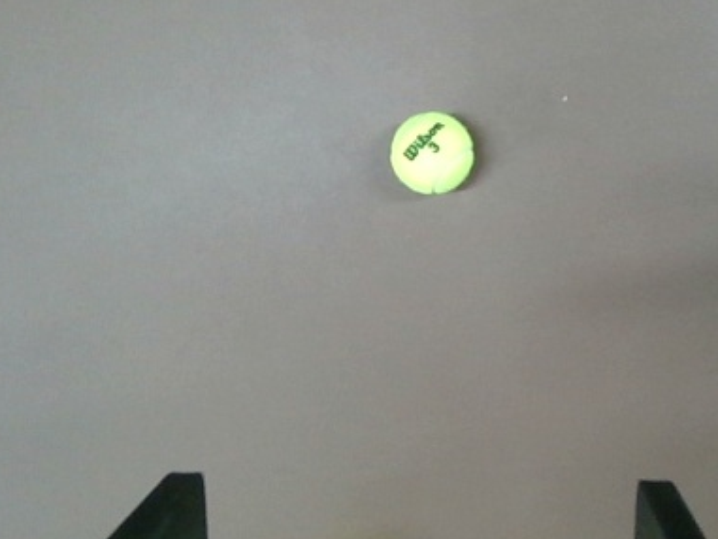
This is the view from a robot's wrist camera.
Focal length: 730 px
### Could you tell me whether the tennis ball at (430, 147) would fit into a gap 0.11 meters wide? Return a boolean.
true

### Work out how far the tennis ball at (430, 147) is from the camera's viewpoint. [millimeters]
586

